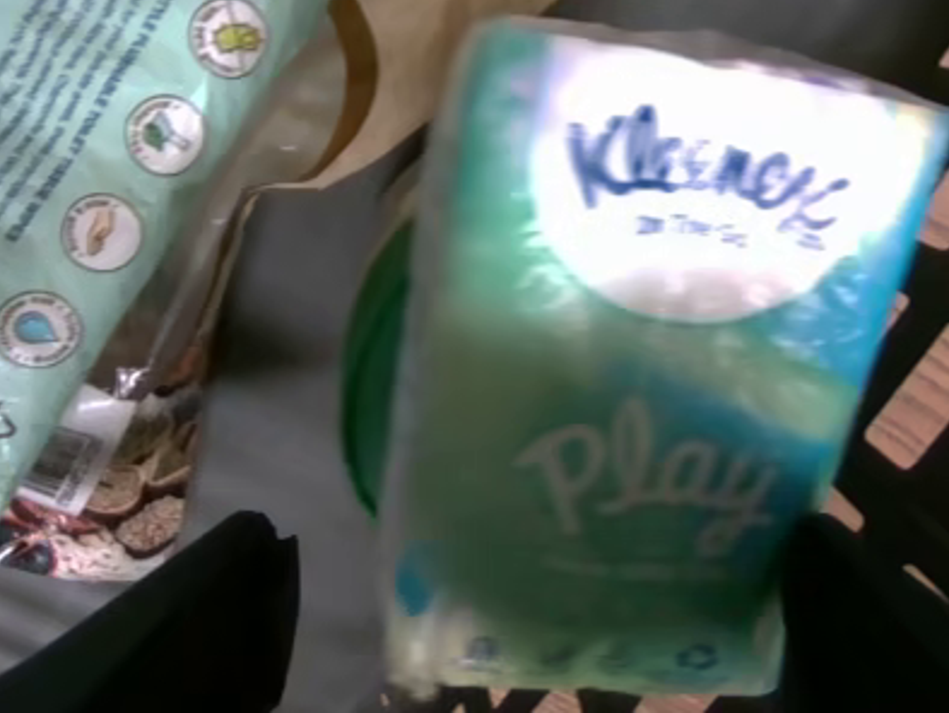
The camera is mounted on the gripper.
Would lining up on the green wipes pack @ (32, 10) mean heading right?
No.
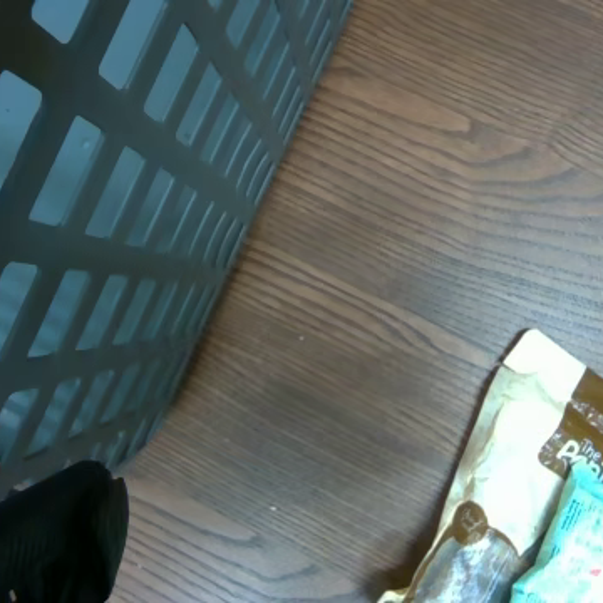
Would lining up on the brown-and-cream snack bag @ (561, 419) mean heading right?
Yes.
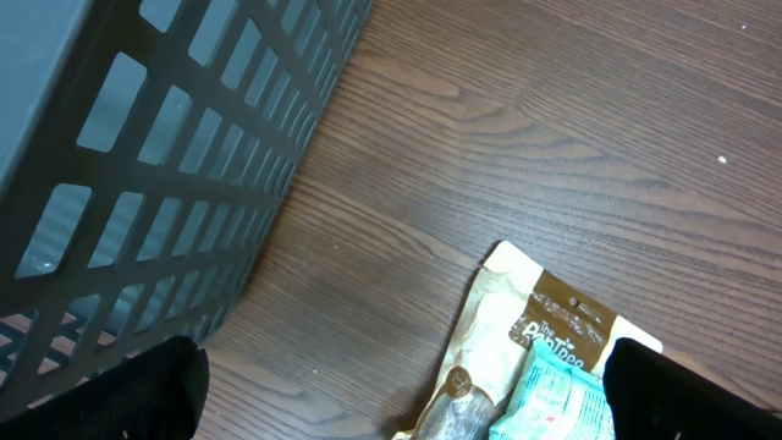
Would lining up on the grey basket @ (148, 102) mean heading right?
No.
